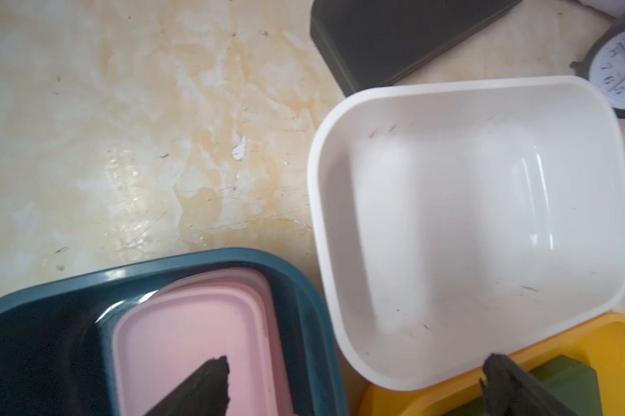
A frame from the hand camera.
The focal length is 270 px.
Which side should the yellow bin located at (608, 342) be moved toward, right or left in this photo, to come in line with the gripper? Format: JSON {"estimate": "left"}
To bring the black case located at (382, 28) to the yellow bin located at (608, 342), should the robot move it toward the left or the right side of the image? Format: JSON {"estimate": "right"}
Direction in the image for moving the yellow bin located at (608, 342) to the black case located at (382, 28)? Answer up or down. Format: JSON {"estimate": "up"}
